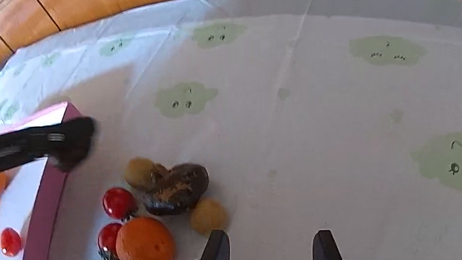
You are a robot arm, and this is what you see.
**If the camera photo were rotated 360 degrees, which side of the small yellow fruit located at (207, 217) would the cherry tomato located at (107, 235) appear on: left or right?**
left

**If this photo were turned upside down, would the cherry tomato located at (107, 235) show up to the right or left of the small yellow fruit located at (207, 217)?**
right

